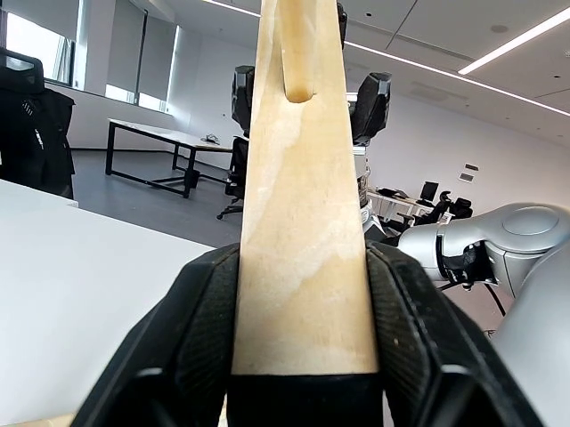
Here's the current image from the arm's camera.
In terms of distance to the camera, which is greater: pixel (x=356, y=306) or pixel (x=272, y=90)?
Pixel (x=272, y=90).
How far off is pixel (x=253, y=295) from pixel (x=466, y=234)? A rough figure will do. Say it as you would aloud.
Thirty centimetres.
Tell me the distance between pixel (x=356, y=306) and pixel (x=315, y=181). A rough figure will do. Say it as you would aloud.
Four centimetres.
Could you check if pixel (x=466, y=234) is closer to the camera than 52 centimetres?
Yes.
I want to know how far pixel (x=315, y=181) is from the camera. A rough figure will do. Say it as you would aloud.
Nine centimetres.
